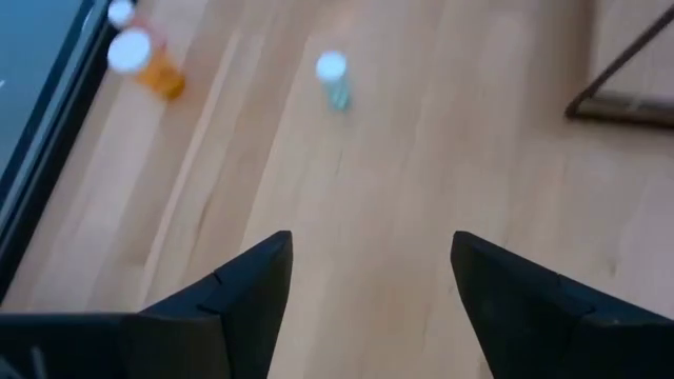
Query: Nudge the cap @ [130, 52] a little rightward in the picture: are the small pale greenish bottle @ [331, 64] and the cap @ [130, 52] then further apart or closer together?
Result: closer together
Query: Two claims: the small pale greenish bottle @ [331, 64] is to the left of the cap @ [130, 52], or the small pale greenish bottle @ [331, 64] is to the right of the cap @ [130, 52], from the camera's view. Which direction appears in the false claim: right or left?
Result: left
